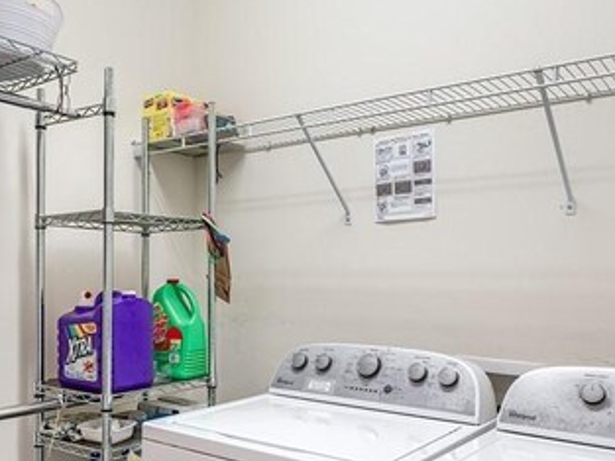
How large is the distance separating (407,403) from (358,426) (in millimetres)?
204

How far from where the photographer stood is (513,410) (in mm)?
1454

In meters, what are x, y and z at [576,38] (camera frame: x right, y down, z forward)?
(0.73, -0.52, 1.79)

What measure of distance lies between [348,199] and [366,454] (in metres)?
1.11

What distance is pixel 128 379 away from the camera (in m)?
1.82

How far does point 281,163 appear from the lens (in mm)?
2356

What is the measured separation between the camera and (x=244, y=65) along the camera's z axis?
2506 mm

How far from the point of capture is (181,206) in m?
2.55

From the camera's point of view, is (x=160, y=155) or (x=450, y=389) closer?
(x=450, y=389)

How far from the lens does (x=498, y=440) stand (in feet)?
4.56

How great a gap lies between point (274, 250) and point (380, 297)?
486 millimetres

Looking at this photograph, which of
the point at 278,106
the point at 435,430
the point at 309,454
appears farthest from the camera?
the point at 278,106

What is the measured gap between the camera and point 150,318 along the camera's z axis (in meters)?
1.92

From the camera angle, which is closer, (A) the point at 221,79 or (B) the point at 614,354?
(B) the point at 614,354

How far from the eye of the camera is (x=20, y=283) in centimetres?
195

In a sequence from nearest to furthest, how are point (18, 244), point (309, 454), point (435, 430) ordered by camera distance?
1. point (309, 454)
2. point (435, 430)
3. point (18, 244)

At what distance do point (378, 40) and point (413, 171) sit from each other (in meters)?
0.48

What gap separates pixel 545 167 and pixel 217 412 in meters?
1.13

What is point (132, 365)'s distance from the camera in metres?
1.84

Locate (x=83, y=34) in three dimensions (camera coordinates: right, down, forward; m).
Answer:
(-0.80, -0.69, 2.21)

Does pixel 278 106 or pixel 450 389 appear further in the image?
pixel 278 106

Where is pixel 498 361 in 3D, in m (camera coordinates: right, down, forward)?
(0.54, 0.38, 1.78)

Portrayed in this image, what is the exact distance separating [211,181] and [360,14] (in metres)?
0.77
